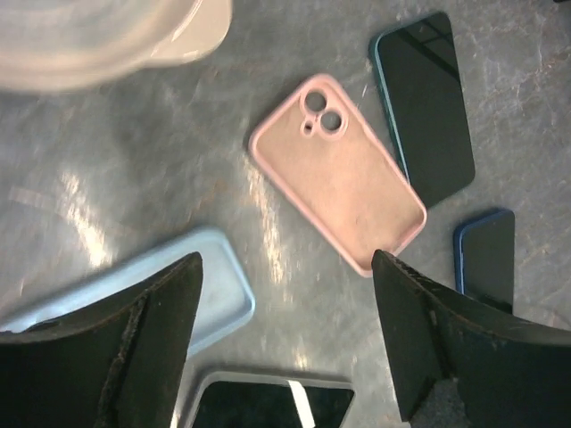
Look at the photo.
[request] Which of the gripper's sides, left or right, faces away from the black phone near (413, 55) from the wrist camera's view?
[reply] Left
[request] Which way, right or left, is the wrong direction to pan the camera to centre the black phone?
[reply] Left
